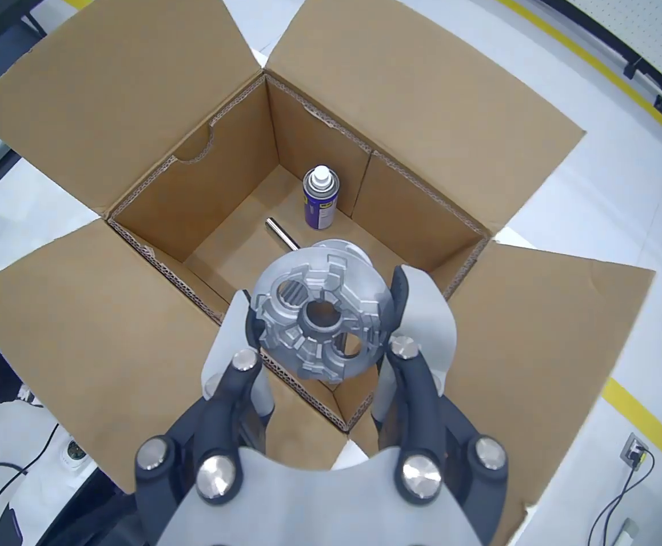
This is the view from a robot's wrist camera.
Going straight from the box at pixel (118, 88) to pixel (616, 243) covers 177.1 cm.
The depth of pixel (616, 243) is 116.7 cm.
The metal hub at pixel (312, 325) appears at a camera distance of 11.2 cm.
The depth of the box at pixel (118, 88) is 22.5 cm.
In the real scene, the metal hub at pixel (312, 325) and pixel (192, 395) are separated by 15.1 cm, point to point.
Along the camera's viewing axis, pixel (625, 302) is 16.8 cm out.
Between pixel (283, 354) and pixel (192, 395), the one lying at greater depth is pixel (192, 395).
